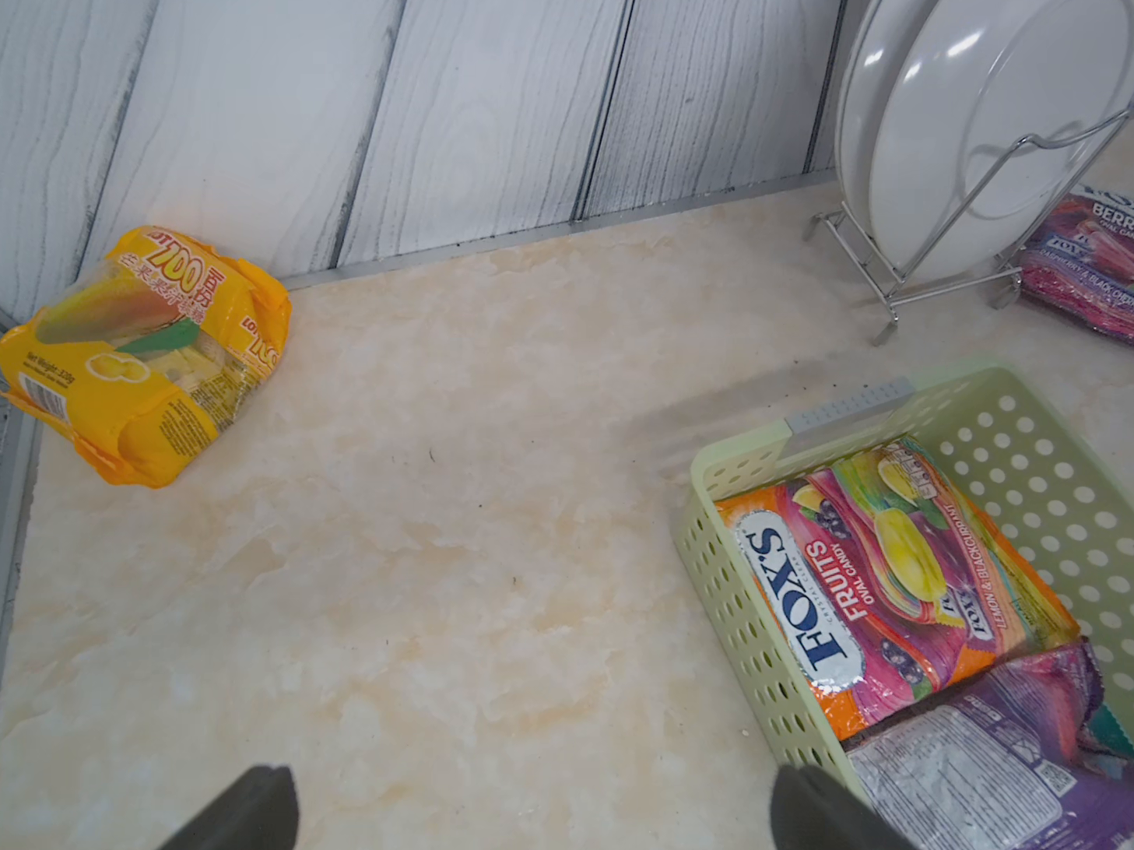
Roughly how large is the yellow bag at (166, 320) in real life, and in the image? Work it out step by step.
Physical span ≈ 15.1 cm
Edge pixels: (69, 438), (219, 256)
Apparent span = sqrt((219 - 69)^2 + (438 - 256)^2) = 236 px
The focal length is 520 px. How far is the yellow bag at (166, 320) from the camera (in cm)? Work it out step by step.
Depth = focal length * physical span / apparent span = 520 * 15.1 / 236 = 33.3 cm
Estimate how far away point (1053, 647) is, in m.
0.28
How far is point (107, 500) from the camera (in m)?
0.36
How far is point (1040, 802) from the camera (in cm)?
25.2
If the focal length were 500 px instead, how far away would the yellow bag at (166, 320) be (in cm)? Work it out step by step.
Depth = focal length * physical span / apparent span = 500 * 15.1 / 236 = 32.0 cm
